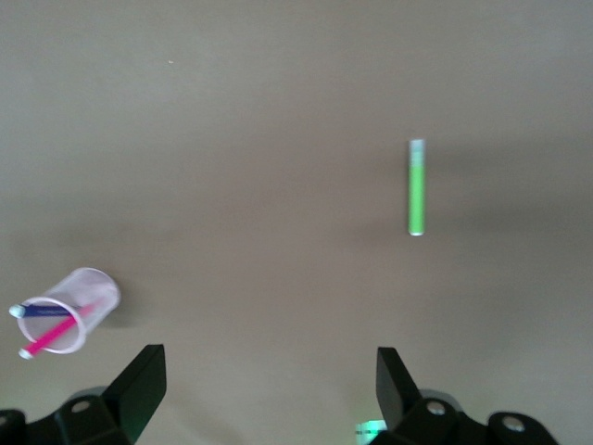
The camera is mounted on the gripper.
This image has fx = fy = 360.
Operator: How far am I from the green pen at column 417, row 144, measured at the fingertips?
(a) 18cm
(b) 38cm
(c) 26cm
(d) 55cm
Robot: b
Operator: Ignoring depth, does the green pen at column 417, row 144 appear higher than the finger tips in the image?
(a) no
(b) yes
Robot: b
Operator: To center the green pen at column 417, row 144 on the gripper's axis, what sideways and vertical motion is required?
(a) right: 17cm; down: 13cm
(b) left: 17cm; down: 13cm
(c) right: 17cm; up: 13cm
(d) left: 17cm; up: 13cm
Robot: c
